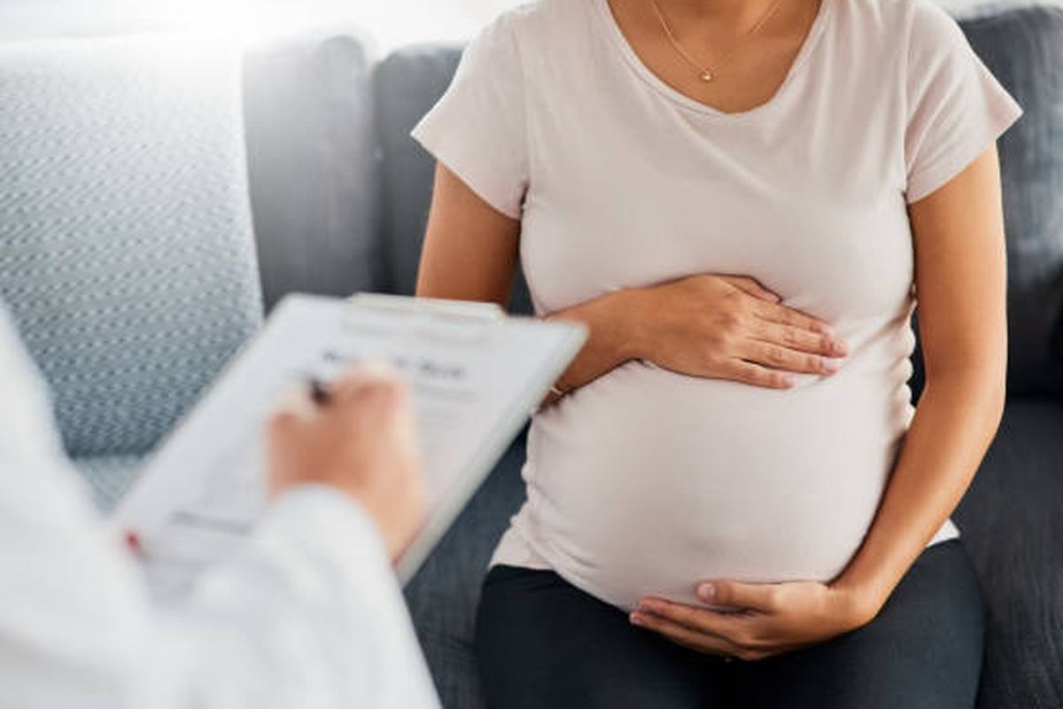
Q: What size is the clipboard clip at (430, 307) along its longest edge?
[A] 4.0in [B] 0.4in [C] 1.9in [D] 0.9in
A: [A] 4.0in
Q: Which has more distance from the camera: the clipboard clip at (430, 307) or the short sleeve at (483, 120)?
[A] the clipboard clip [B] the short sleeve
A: [B] the short sleeve
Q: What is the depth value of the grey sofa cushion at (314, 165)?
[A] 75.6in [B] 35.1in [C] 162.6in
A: [A] 75.6in
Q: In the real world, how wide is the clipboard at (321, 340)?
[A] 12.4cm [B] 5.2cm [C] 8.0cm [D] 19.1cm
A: [D] 19.1cm
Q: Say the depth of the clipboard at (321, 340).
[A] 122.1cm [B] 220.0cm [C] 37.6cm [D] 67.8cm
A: [A] 122.1cm
